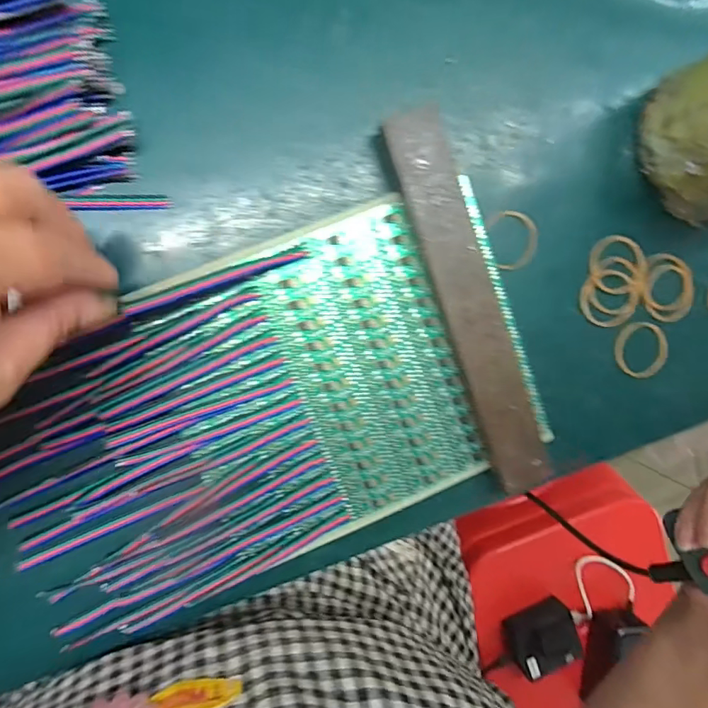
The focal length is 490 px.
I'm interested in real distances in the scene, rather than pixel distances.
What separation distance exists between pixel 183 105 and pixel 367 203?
0.339ft

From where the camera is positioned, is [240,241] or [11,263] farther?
[240,241]

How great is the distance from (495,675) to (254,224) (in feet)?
2.065

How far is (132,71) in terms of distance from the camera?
0.786 feet

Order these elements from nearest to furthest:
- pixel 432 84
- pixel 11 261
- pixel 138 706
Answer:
pixel 11 261
pixel 138 706
pixel 432 84

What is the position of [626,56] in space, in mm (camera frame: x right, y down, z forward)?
(149, -163, 283)

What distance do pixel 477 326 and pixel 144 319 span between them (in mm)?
173

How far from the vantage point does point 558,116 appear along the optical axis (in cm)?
28.3

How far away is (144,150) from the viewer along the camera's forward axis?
24.3cm

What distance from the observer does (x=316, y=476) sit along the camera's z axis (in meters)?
0.269

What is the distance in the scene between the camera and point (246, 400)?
0.260 metres

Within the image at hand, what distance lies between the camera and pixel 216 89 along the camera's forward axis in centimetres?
24.8

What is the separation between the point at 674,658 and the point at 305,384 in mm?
257

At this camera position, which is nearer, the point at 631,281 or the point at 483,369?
the point at 483,369

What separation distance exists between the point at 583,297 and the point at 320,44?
0.654 feet

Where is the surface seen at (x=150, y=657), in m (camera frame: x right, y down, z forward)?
(-0.100, 0.148, 0.227)

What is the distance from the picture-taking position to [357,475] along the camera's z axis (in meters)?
0.273

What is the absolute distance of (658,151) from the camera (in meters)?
0.281

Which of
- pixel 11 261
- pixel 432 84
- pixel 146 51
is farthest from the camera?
pixel 432 84

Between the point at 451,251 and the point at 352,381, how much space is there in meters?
0.086

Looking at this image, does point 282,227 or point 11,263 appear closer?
point 11,263

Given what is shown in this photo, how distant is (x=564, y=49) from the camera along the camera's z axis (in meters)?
0.282

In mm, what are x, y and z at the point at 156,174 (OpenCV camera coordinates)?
(-99, -89, 246)
